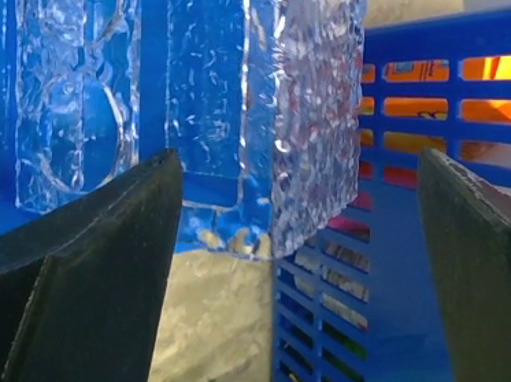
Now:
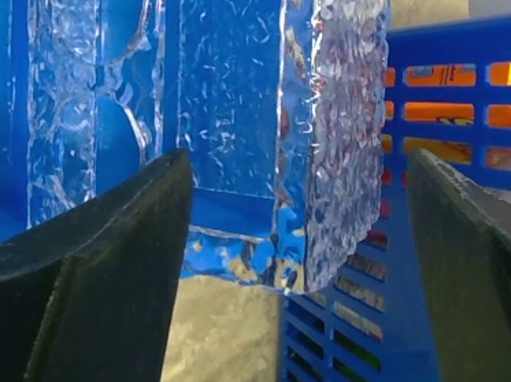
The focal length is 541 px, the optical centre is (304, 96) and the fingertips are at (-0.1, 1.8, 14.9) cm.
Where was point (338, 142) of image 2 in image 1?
[303, 118]
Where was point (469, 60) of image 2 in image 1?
[443, 56]
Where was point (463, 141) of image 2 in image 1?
[439, 135]
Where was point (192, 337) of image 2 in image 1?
[185, 321]
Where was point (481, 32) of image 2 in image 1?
[456, 28]
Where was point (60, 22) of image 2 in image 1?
[47, 8]
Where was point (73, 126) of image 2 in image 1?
[61, 108]
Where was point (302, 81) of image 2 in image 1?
[265, 56]
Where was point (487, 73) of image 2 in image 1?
[459, 68]
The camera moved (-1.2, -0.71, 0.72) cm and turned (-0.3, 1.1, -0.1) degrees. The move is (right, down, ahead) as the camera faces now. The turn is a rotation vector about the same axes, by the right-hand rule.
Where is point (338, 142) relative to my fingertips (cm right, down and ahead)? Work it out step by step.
Match in image 1: (303, 118)
Lens distortion: small
Corrected for the turn = (303, 118) rotated by (0.3, -1.1, 0.1) degrees = (293, 115)
Parallax in x = 293 - 338 = -45 px
Pixels from centre = 293 - 304 = -11 px
Depth = (focal length · move right - pixels from centre · move ahead) / parallax = (541 · (-1.2) - (-11) · 0.72) / (-45) = (-649.2 - (-7.92)) / (-45) = -641.28 / (-45) = 14.3 cm
Right of the camera = (x - centre x) · depth / focal length = (338 - 304) · 14.3 / 541 = 0.9 cm
Down from the camera = (y - centre y) · depth / focal length = (142 - 96) · 14.3 / 541 = 1.2 cm
Offset = (right, down, depth) - fingertips = (0.9, 1.2, 14.3) - (-0.1, 1.8, 14.9) = (1.0, -0.6, -0.6) cm
Between the fingers? yes
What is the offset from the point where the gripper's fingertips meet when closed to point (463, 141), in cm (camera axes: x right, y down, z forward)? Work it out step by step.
Match in image 1: (439, 135)
Lens distortion: small
Corrected for the turn = (439, 135) rotated by (0.3, -1.1, 0.1) degrees = (428, 132)
Parallax in x = 428 - 463 = -35 px
Pixels from centre = 428 - 304 = 124 px
Depth = (focal length · move right - pixels from centre · move ahead) / parallax = (541 · (-1.2) - 124 · 0.72) / (-35) = (-649.2 - 89.28) / (-35) = -738.48 / (-35) = 21.1 cm
Right of the camera = (x - centre x) · depth / focal length = (463 - 304) · 21.1 / 541 = 6.2 cm
Down from the camera = (y - centre y) · depth / focal length = (141 - 96) · 21.1 / 541 = 1.8 cm
Offset = (right, down, depth) - fingertips = (6.2, 1.8, 21.1) - (-0.1, 1.8, 14.9) = (6.3, 0.0, 6.2) cm
Between the fingers? no
